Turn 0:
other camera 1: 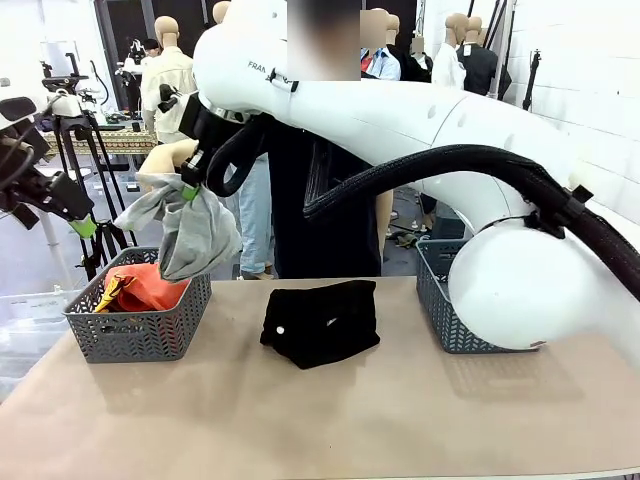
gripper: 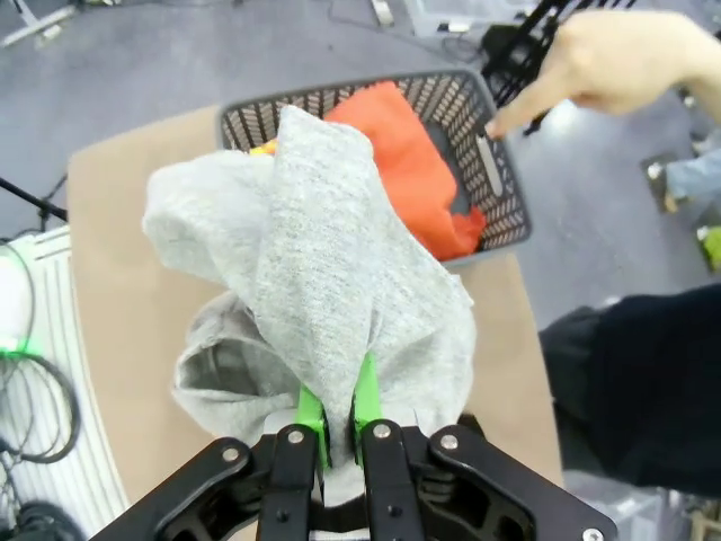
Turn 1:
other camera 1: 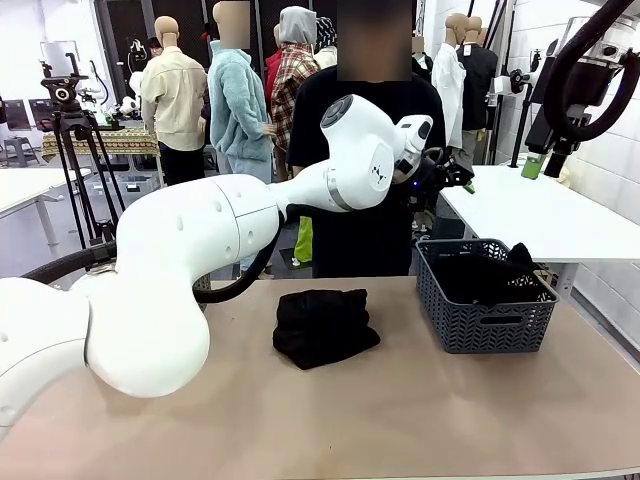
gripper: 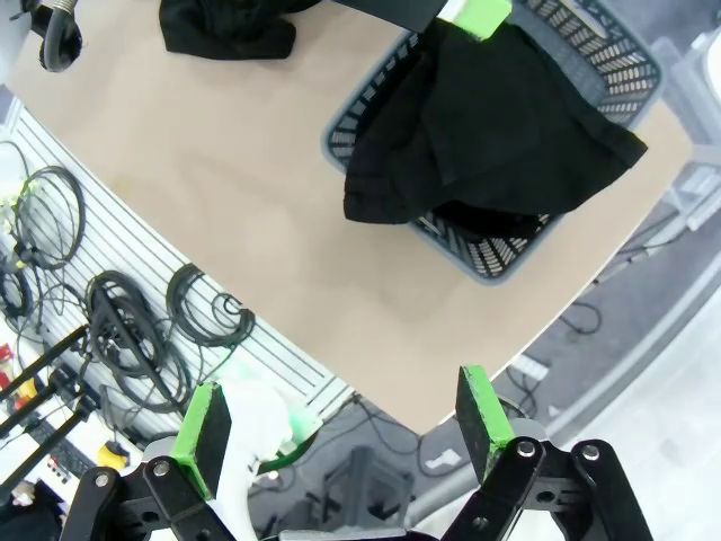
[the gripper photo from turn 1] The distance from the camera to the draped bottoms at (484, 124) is 1.0 feet.
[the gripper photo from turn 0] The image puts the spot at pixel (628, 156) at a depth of 5.5 feet.
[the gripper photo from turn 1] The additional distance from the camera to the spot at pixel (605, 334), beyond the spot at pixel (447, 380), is 2.9 feet.
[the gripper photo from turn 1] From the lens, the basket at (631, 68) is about 1.1 feet away.
